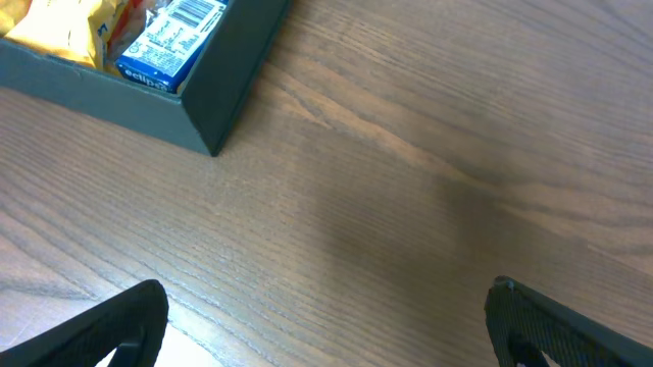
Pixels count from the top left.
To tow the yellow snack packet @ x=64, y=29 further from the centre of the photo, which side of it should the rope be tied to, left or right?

left

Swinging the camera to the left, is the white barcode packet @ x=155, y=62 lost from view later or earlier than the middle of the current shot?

later

